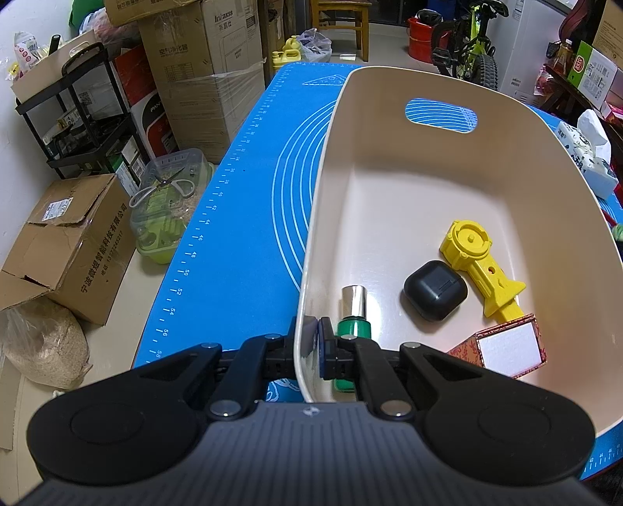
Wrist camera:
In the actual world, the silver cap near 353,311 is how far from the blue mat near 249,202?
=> 16.1 centimeters
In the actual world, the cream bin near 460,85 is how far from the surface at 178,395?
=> 32.0 centimeters
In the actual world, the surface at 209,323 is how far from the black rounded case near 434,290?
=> 17.9 centimeters
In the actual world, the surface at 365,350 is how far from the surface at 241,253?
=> 19.0 centimeters
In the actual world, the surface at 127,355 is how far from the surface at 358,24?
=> 216.3 centimeters
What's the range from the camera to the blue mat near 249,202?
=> 29.4 centimeters
